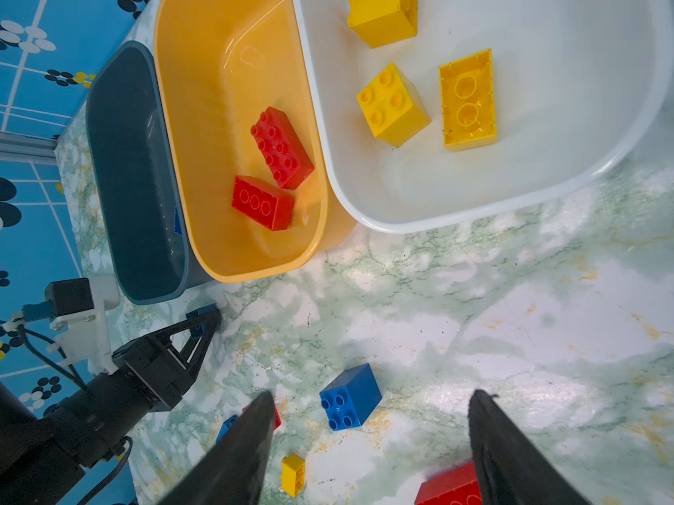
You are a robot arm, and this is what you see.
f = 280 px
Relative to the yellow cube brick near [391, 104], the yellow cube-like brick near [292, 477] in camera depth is farther.
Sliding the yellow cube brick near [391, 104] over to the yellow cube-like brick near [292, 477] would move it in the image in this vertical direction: down.
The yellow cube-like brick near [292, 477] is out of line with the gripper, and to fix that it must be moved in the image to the right.
